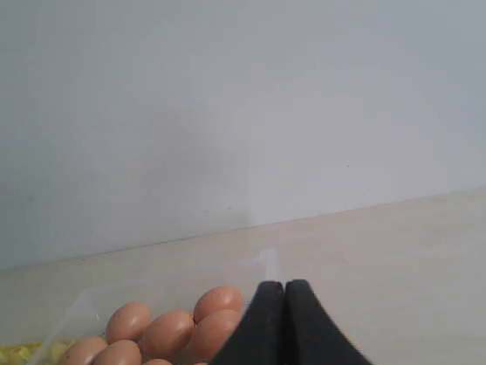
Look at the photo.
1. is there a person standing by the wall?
no, there's nobody in view.
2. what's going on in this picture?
a dark gripper is in front of a pale surface with several brownish-pink eggs in a see-through container, something yellow at the left edge and a plain light wall behind.
3. What's the horizontal offset of the eggs seen at 167,331 from the tool tip in this view? Report lengths in metres.
0.111 metres to the left.
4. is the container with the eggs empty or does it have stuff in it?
it has several eggs in it
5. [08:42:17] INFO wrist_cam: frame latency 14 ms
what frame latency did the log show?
the log showed a frame latency of 14 ms.
